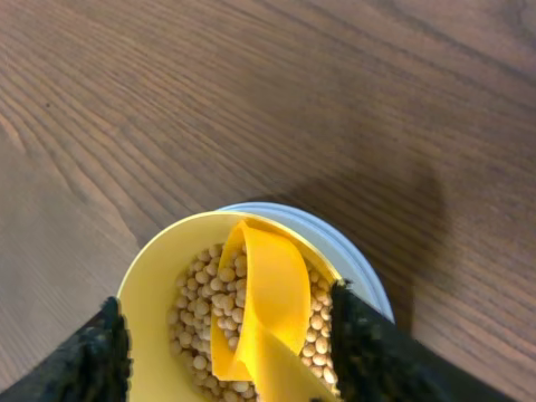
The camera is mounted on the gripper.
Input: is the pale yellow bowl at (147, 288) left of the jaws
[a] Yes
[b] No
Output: a
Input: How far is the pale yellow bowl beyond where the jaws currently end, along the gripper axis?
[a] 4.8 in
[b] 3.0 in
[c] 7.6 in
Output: b
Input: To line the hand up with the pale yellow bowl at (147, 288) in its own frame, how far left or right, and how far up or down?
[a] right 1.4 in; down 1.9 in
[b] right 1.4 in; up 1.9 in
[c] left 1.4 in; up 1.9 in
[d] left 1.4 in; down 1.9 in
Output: d
